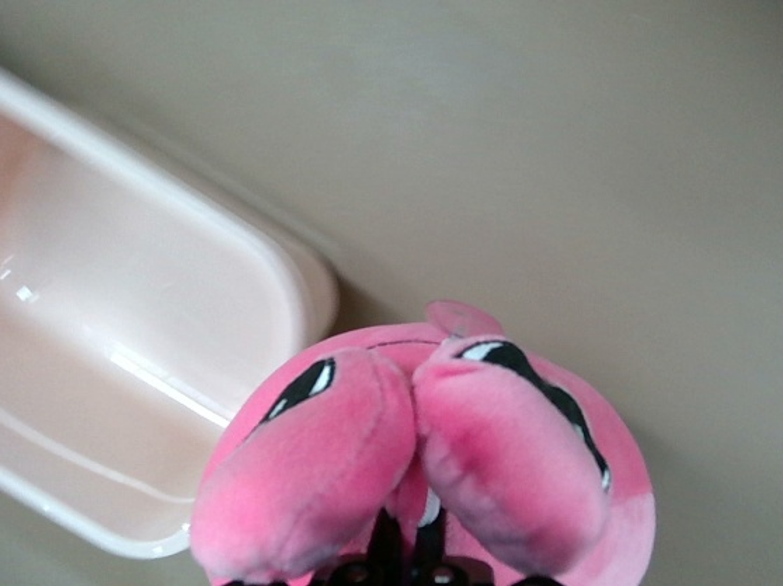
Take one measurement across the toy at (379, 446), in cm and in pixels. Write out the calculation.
Physical size ≈ 15.8 cm
Endpoints: (222, 436), (642, 464)
Apparent size = √((642 − 222)² + (464 − 436)²) = 421 px
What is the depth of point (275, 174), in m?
0.433
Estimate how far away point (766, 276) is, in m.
0.404
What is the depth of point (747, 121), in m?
0.383
